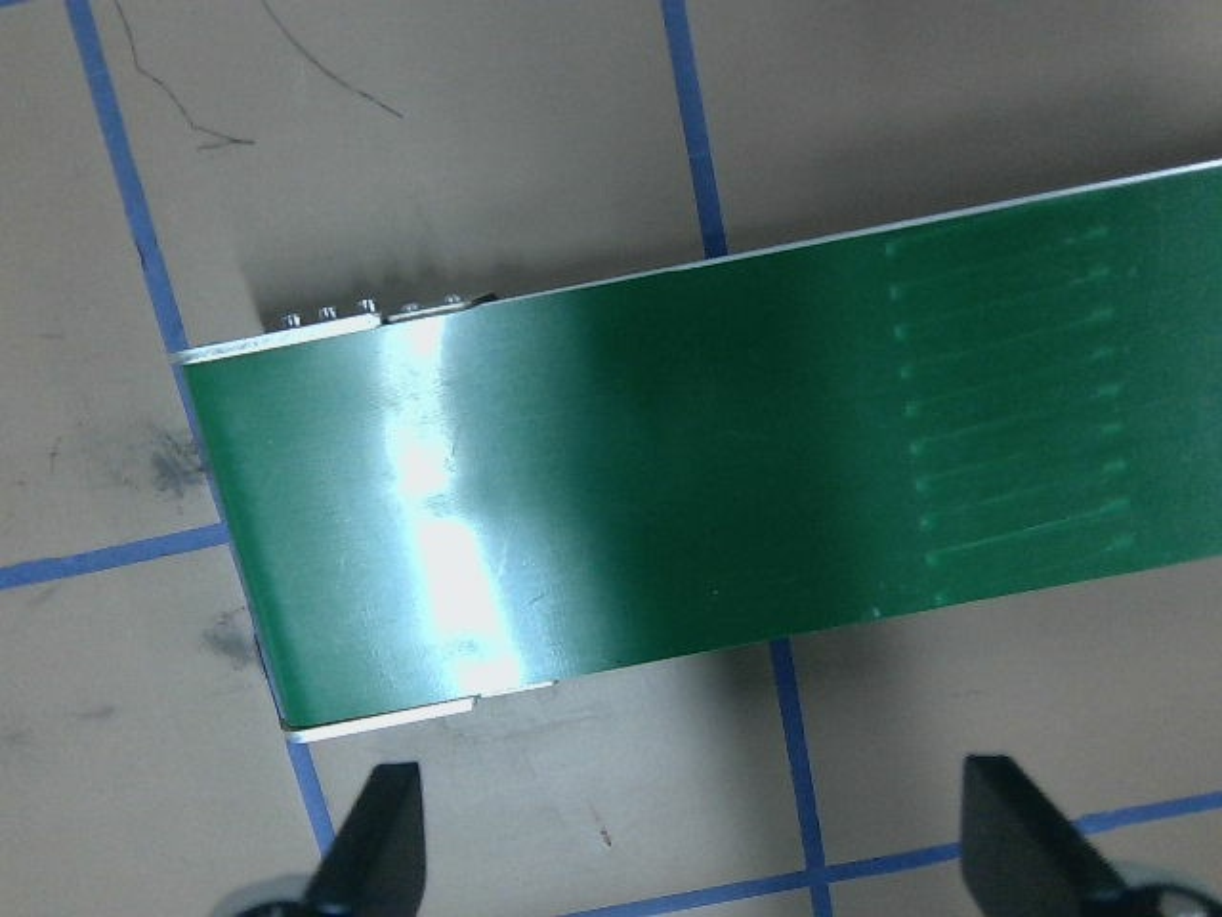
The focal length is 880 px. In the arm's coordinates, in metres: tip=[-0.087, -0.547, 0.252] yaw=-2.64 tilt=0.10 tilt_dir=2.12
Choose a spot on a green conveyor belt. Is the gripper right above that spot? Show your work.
Green conveyor belt: pixel (951, 409)
Where the gripper would land: (645, 511)
Offset right in the image ≈ 0.118 m
Offset up in the image ≈ 0.038 m
Image right, in the arm's axes = (cos(yaw), sin(yaw)) = (cos(-2.64), sin(-2.64)) = (-0.877, -0.481)
Image up, in the arm's axes = (-sin(yaw), cos(yaw)) = (0.481, -0.877)
Move = offset right × image right + offset up × image up = 0.118 × (-0.877, -0.481) + 0.038 × (0.481, -0.877) = (-0.085, -0.090) m
Target = tip + move = (-0.087, -0.547) + (-0.085, -0.090) = (-0.172, -0.637) m
Length of the move = √((-0.085)² + (-0.090)²) = 0.124 m
Lined up (within 0.02 m)? 0.124 ≥ 0.02, so no
